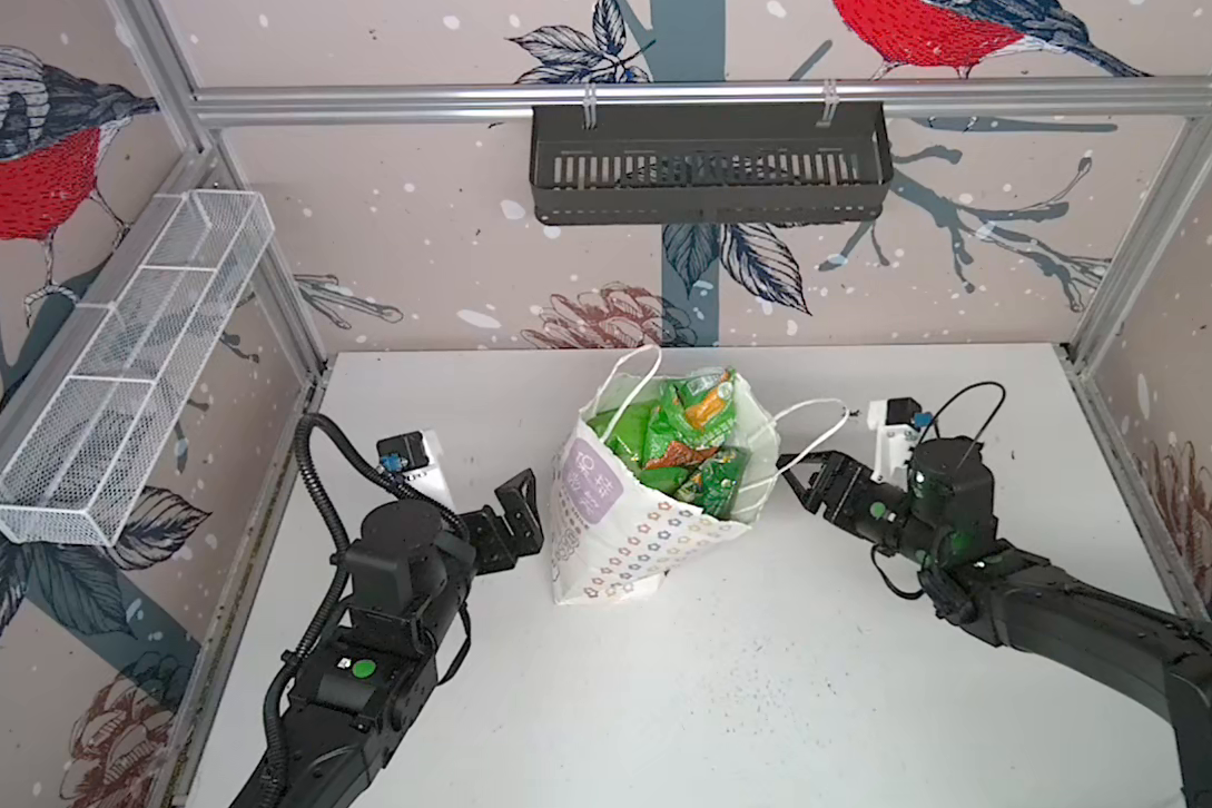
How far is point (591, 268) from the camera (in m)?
1.15
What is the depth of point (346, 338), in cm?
124.1
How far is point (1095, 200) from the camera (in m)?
1.07
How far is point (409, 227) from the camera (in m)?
1.09
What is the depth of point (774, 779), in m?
0.85
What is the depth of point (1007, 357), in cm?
123.1
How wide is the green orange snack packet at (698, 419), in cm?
10.8
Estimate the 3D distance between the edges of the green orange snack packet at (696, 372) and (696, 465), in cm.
10.3
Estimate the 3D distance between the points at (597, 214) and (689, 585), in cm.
45.5
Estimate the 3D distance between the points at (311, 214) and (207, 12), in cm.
25.7
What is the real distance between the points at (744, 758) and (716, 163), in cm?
72.8
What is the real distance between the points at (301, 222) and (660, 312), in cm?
51.0
